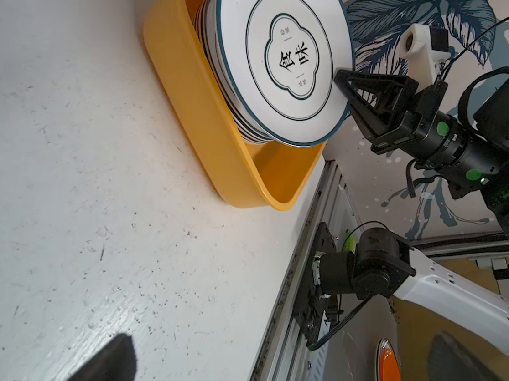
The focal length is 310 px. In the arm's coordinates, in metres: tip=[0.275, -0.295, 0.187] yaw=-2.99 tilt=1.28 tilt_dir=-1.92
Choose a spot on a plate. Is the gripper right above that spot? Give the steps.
Plate: pixel (281, 20)
Going straight down, the gripper lands at: (12, 357)
Offset right in the image ≈ 0.068 m
Offset up in the image ≈ 0.261 m
Image right, in the arm's axes = (cos(yaw), sin(yaw)) = (cos(-2.99), sin(-2.99)) = (-0.989, -0.151)
Image up, in the arm's axes = (-sin(yaw), cos(yaw)) = (0.151, -0.989)
Move = offset right × image right + offset up × image up = 0.068 × (-0.989, -0.151) + 0.261 × (0.151, -0.989) = (-0.028, -0.268) m
Target = tip + move = (0.275, -0.295) + (-0.028, -0.268) = (0.247, -0.563) m
Length of the move = √((-0.028)² + (-0.268)²) = 0.269 m
Lined up (within 0.02 m)? 0.269 ≥ 0.02, so no
